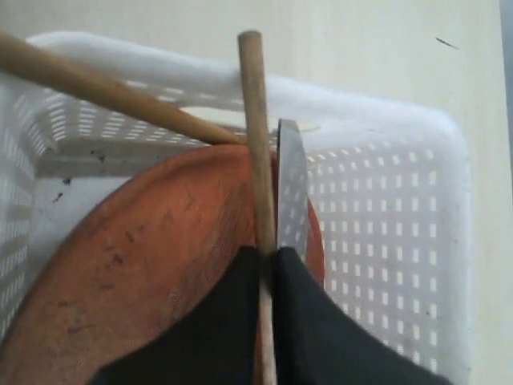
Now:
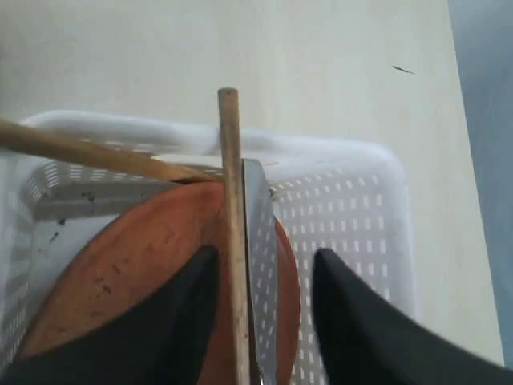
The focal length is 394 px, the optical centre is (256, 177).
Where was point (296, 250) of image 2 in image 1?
[323, 229]
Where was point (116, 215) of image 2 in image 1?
[129, 176]
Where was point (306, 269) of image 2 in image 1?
[334, 250]
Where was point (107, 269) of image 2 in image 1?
[119, 237]
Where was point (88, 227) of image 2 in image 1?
[97, 188]
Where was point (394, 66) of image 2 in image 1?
[437, 38]
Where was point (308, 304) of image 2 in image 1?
[334, 288]
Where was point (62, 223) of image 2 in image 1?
[67, 182]
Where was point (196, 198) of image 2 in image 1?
[224, 162]
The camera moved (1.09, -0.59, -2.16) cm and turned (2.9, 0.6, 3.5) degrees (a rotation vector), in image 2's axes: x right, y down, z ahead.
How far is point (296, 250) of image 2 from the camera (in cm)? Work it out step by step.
In image 1: (323, 229)
Lens distortion: small
Without the rotation = (323, 229) rotated by (-2.9, -0.6, -3.5) degrees = (323, 245)
Parallax in x = 323 − 296 = 27 px
Pixels from centre = 323 − 256 = 67 px
Depth = (focal length × move right − pixels from centre × move ahead) / parallax = (394 × 1.09 − 67 × (-2.16)) / 27 = (429.46 − (-144.72)) / 27 = 574.18 / 27 = 21.3 cm
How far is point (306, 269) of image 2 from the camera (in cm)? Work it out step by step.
In image 1: (334, 250)
Lens distortion: small
Without the rotation = (334, 250) rotated by (-2.9, -0.6, -3.5) degrees = (335, 266)
Parallax in x = 335 − 306 = 29 px
Pixels from centre = 335 − 256 = 79 px
Depth = (focal length × move right − pixels from centre × move ahead) / parallax = (394 × 1.09 − 79 × (-2.16)) / 29 = (429.46 − (-170.64)) / 29 = 600.1 / 29 = 20.7 cm
